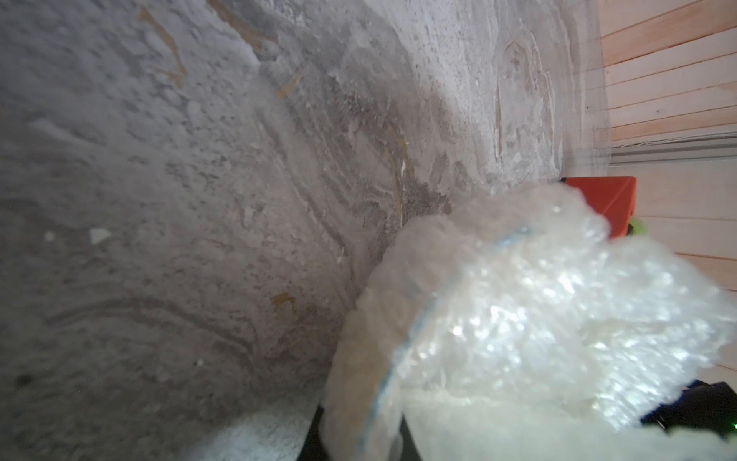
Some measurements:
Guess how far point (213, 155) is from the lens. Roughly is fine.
7 centimeters.
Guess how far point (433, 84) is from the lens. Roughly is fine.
13 centimeters.
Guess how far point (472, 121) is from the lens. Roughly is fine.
16 centimeters.
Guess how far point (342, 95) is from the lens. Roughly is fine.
10 centimeters.
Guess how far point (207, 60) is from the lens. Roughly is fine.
7 centimeters.
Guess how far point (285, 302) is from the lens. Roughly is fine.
9 centimeters.
